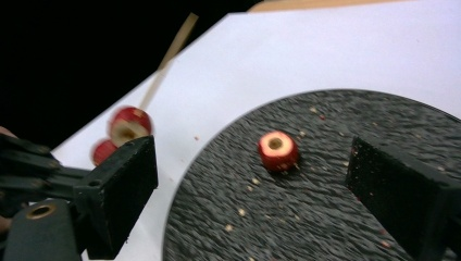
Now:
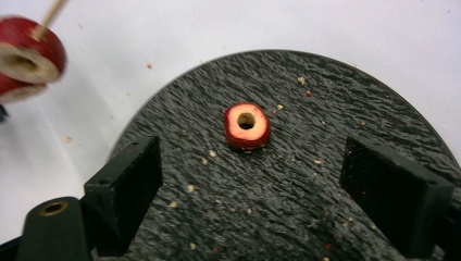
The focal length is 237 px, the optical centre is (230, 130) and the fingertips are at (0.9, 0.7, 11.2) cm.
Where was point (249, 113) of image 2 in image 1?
[276, 138]
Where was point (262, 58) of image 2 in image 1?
[279, 104]
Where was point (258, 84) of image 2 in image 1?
[280, 123]
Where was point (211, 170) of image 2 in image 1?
[256, 194]
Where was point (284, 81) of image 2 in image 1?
[300, 114]
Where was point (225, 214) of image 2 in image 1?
[275, 230]
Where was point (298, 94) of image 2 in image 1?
[314, 120]
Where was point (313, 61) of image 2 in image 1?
[318, 95]
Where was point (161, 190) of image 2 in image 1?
[217, 219]
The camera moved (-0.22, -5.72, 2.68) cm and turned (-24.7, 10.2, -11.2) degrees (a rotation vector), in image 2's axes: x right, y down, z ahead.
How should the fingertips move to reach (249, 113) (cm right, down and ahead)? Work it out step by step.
Match in image 1: (276, 138)
Lens distortion: small
Corrected for the turn = (276, 138) rotated by (24.7, -10.2, 11.2) degrees = (243, 37)
Shift in y = 37 - 113 = -76 px
Pixels from centre = 37 - 130 = -93 px
Depth = (focal length * move down - pixels from centre * move ahead) / shift = (237 * (-5.72) - (-93) * 2.68) / (-76) = (-1355.64 - (-249.24)) / (-76) = -1106.4 / (-76) = 14.6 cm
Right of the camera = (x - centre x) * depth / focal length = (249 - 230) * 14.6 / 237 = 1.2 cm
Down from the camera = (y - centre y) * depth / focal length = (113 - 130) * 14.6 / 237 = -1.0 cm
From the fingertips = (right, down, depth) - fingertips = (1.2, -1.0, 14.6) - (0.9, 0.7, 11.2) = (0.3, -1.7, 3.4) cm
Between the fingers? no
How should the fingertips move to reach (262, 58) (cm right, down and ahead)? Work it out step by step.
Match in image 1: (279, 104)
Lens distortion: small
Corrected for the turn = (279, 104) rotated by (24.7, -10.2, 11.2) degrees = (255, -2)
Shift in y = -2 - 58 = -60 px
Pixels from centre = -2 - 130 = -132 px
Depth = (focal length * move down - pixels from centre * move ahead) / shift = (237 * (-5.72) - (-132) * 2.68) / (-60) = (-1355.64 - (-353.76)) / (-60) = -1001.88 / (-60) = 16.7 cm
Right of the camera = (x - centre x) * depth / focal length = (262 - 230) * 16.7 / 237 = 2.3 cm
Down from the camera = (y - centre y) * depth / focal length = (58 - 130) * 16.7 / 237 = -5.1 cm
From the fingertips = (right, down, depth) - fingertips = (2.3, -5.1, 16.7) - (0.9, 0.7, 11.2) = (1.4, -5.8, 5.5) cm
Between the fingers? no
